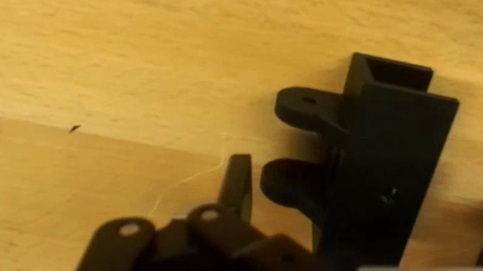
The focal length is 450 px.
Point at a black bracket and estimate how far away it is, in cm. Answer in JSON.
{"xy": [382, 122], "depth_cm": 14.4}
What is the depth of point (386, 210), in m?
0.16
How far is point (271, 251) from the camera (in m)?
0.09
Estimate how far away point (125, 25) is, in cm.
16.9
